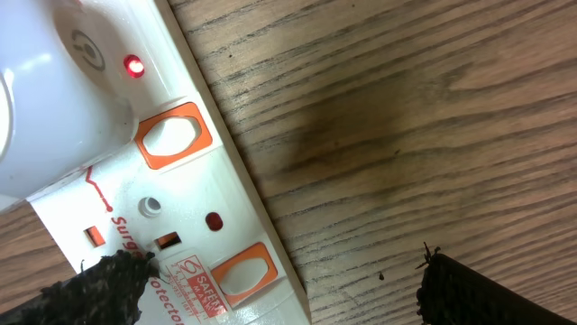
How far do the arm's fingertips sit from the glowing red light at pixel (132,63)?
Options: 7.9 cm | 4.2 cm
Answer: 7.9 cm
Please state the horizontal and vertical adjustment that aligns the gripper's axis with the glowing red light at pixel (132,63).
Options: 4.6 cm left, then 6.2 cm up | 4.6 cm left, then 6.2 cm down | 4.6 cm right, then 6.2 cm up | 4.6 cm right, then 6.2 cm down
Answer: 4.6 cm left, then 6.2 cm up
